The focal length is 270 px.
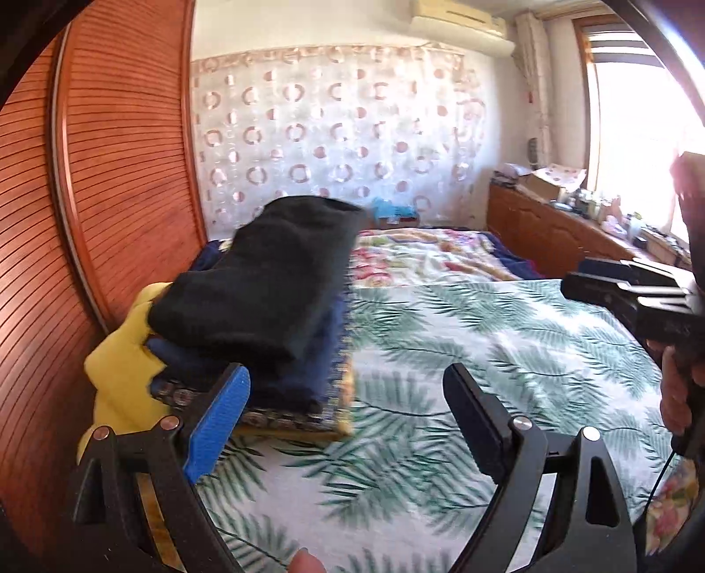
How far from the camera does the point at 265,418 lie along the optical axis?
0.666 feet

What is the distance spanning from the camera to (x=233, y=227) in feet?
6.44

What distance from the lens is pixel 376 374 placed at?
0.999 ft

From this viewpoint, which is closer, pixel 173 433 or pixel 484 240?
pixel 173 433

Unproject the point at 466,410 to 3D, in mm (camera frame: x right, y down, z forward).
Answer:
(44, 42, 88)

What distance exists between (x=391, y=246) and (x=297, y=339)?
3.727 ft

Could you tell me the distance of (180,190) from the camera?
0.84 m

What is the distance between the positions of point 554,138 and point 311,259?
230.7 centimetres

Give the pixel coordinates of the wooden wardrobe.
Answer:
(124, 176)

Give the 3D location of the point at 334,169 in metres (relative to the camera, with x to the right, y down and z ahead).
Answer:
(-0.090, -0.927, 1.837)

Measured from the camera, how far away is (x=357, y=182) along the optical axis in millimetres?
1911

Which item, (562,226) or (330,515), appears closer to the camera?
(330,515)

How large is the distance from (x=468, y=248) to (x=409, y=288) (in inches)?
39.06

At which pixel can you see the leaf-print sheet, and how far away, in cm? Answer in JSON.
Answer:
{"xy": [485, 353], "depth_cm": 32.1}

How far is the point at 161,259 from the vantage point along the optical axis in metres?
0.74

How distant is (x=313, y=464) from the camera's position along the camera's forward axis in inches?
8.41

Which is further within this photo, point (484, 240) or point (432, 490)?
point (484, 240)

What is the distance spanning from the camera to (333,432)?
21.4 cm

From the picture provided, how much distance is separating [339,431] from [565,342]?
37.2cm
